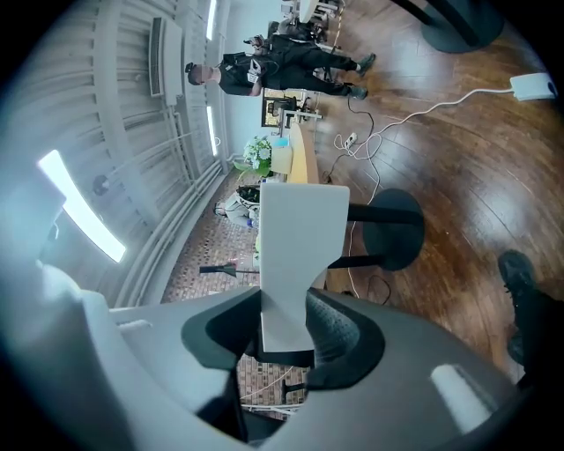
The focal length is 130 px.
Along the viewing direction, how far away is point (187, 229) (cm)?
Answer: 222.1 cm
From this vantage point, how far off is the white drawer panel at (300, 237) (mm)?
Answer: 91 mm
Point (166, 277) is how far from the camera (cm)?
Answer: 158.0 cm
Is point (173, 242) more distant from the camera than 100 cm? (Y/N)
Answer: Y
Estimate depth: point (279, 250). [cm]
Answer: 9.1 cm
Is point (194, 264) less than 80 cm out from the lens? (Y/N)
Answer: N
